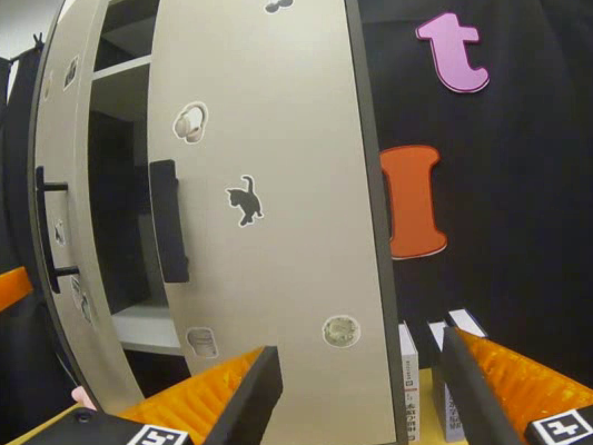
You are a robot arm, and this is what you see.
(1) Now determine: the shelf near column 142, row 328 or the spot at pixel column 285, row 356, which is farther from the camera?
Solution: the shelf near column 142, row 328
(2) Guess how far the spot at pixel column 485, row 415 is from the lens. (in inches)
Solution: 3.1 in
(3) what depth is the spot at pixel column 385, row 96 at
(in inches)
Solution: 34.4 in
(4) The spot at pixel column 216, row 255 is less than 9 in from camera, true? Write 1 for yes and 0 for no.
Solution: 0
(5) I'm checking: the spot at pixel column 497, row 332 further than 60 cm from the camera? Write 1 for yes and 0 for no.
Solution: 1
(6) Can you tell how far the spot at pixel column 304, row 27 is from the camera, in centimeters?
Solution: 38.0 cm
